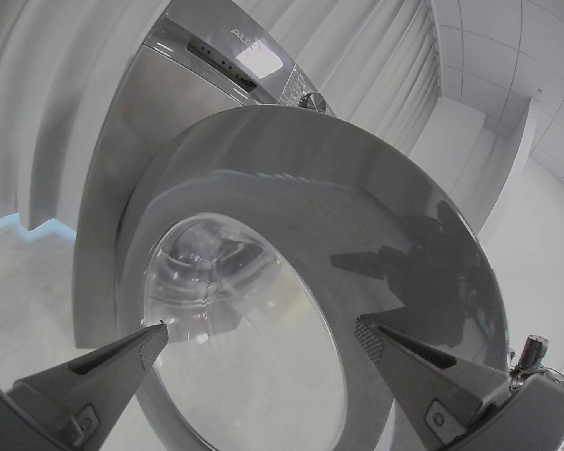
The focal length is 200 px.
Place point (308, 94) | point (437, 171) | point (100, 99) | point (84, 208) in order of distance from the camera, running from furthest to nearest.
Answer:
point (437, 171), point (308, 94), point (84, 208), point (100, 99)

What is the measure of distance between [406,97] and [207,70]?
2193 mm

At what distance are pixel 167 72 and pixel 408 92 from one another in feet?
7.464

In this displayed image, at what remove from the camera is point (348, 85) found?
3.610 feet

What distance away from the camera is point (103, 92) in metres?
0.155

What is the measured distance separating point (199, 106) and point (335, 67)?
112.2 centimetres

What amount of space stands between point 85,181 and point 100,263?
15.8 cm

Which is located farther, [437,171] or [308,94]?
[437,171]

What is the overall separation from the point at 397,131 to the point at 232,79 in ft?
7.206

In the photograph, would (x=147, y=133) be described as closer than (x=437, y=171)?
Yes

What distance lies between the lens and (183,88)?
21.5cm

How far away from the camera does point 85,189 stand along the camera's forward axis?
7.82 inches

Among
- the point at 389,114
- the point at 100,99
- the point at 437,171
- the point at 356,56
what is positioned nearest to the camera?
the point at 100,99

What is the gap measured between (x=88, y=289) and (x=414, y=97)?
2.743 metres

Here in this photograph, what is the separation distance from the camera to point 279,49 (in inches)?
10.18

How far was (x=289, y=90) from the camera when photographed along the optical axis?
1.008ft

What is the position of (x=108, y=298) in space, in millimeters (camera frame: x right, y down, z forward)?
(-363, 158, 311)

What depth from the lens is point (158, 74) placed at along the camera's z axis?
0.606ft

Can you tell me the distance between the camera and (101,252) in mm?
257

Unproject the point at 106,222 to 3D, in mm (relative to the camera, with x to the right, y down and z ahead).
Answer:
(-275, -4, 241)

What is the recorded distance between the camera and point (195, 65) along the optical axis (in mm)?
205

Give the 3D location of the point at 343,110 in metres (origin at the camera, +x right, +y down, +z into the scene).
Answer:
(0.419, -0.758, 1.196)
